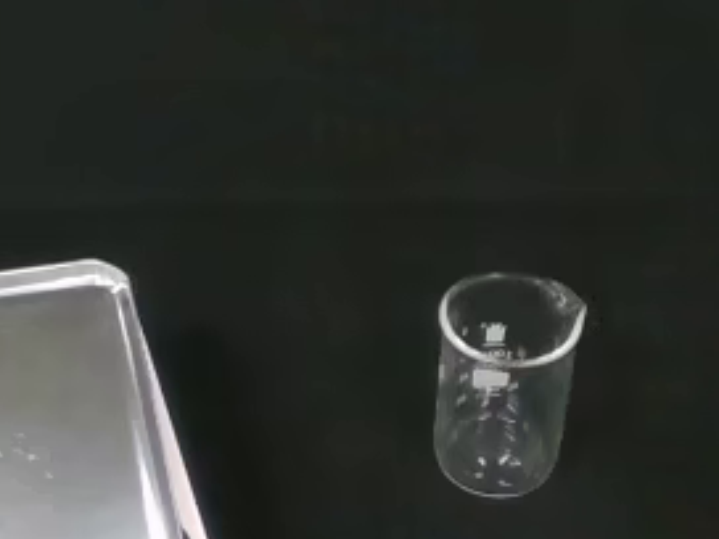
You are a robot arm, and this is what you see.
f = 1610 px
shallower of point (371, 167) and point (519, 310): Point (519, 310).
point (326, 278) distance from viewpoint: 0.732 metres.
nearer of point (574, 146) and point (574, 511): Point (574, 511).
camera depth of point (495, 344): 0.638 metres.
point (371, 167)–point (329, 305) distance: 0.105 metres.
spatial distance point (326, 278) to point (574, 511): 0.168 metres.
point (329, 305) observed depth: 0.718 metres.
